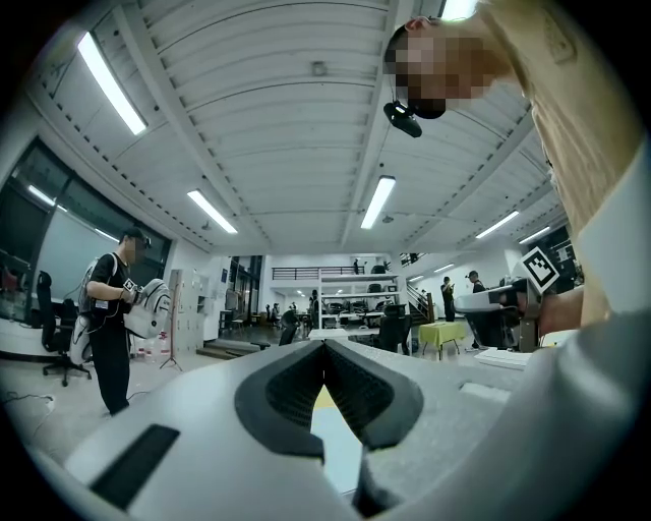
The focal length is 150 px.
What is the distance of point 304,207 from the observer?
2.66 meters

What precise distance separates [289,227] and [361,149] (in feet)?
7.18

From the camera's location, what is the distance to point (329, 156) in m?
1.71

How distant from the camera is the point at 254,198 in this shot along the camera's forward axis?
7.750ft

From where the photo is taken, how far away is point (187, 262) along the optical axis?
9.847 ft

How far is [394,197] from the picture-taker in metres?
2.44

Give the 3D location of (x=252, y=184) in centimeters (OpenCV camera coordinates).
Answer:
(-108.5, -116.6, 205.4)

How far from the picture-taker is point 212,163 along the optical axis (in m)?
1.51

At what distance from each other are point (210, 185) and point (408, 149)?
112.71 inches

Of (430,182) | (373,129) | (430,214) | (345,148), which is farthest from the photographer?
(430,214)

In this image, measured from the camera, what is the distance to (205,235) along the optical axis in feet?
10.89

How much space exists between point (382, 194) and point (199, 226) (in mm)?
3786

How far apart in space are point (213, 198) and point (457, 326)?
16.509 ft

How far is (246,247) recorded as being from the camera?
3.93 m

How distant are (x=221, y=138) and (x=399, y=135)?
6.764 feet

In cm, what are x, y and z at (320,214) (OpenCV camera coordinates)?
(-7.3, -92.6, 290.5)

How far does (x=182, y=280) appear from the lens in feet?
7.93

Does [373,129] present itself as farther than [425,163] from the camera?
No

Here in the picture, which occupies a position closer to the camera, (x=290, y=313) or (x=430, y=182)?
(x=290, y=313)

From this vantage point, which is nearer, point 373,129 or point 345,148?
point 373,129

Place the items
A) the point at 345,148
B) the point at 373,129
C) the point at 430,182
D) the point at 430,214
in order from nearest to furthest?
the point at 373,129 < the point at 345,148 < the point at 430,182 < the point at 430,214

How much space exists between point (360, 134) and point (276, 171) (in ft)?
3.87

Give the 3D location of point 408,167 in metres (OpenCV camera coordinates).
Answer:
(1.175, -1.329, 1.803)
